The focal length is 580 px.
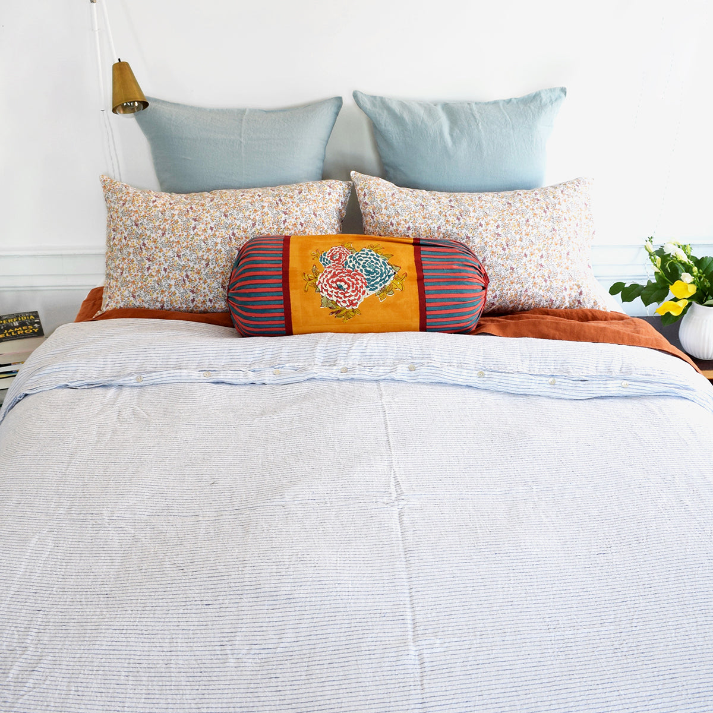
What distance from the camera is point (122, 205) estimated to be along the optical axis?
1674 mm

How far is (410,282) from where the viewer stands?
1427 mm

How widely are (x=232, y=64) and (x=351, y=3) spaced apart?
43 cm

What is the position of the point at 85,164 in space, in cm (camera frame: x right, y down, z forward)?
(-97, -69, 206)

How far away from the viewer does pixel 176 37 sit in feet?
6.19

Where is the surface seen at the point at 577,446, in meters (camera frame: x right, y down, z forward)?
(0.39, 0.16, 1.02)

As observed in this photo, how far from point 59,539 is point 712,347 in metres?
1.72

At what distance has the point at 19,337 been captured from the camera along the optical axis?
195 cm

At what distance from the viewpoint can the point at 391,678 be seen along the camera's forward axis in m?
0.67

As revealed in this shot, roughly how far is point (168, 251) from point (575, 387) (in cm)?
112

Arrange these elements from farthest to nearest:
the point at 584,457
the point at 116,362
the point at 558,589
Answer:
the point at 116,362
the point at 584,457
the point at 558,589

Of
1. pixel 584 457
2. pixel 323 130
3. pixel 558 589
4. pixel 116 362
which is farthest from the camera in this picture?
pixel 323 130

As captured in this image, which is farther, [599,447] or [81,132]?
[81,132]

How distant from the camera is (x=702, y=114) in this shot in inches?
80.6

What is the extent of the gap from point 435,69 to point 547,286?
2.91 feet

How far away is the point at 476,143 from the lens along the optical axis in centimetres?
179

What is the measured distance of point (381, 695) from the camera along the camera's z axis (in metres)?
0.66

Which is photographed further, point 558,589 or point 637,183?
point 637,183

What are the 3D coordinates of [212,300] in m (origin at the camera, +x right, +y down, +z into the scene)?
(-0.41, -0.16, 1.63)

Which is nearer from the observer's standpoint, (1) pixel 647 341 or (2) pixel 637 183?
(1) pixel 647 341

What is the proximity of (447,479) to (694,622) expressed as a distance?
0.38 metres

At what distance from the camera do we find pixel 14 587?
2.60 ft

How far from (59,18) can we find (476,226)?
4.97ft
